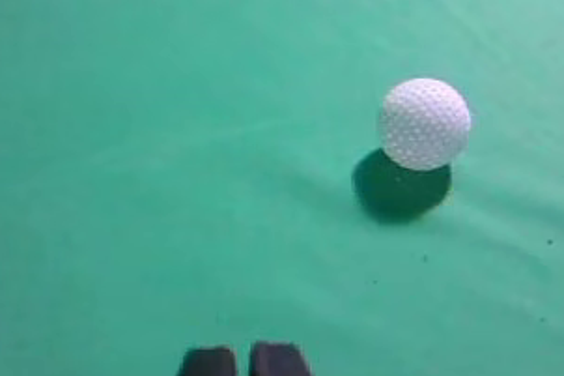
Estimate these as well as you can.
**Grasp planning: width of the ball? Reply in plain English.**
The width across the ball works out to 3.7 centimetres.

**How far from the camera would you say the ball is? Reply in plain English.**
The distance from the camera to the ball comes out to 37.8 centimetres.

